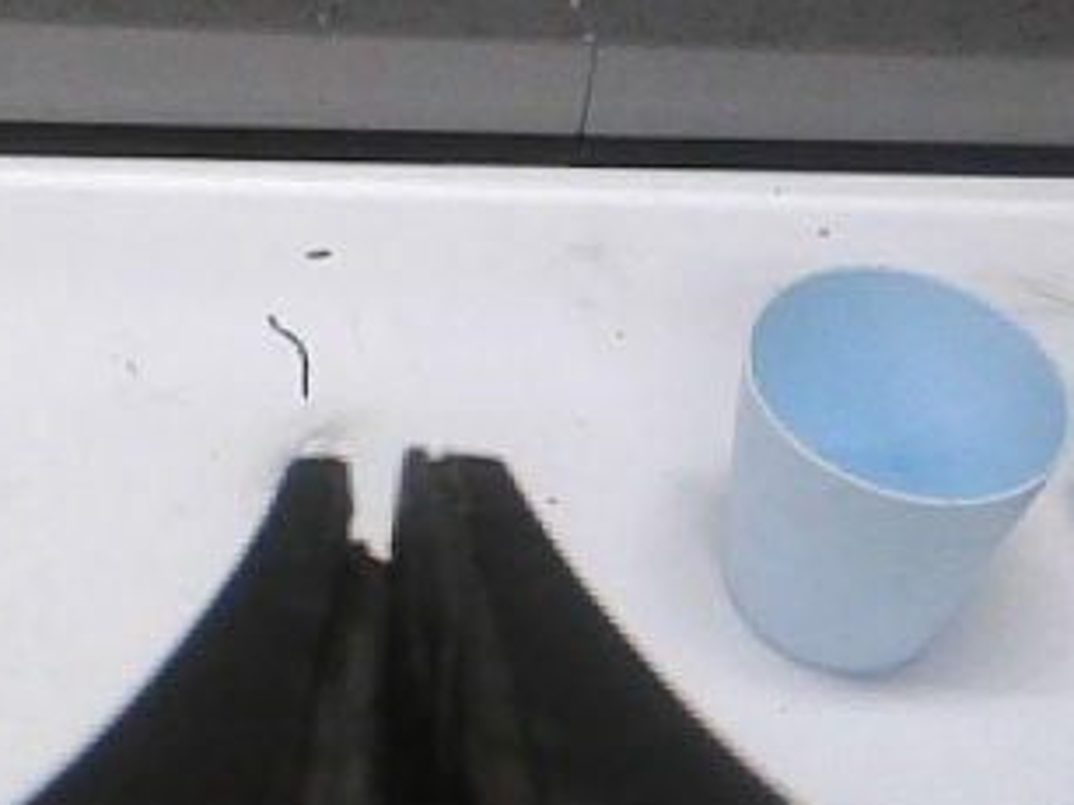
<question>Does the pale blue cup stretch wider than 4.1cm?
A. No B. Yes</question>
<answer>B</answer>
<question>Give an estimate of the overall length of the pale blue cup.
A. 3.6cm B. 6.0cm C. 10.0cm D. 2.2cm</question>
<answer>C</answer>
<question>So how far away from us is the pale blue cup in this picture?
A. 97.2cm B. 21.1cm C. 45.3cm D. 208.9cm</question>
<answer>C</answer>
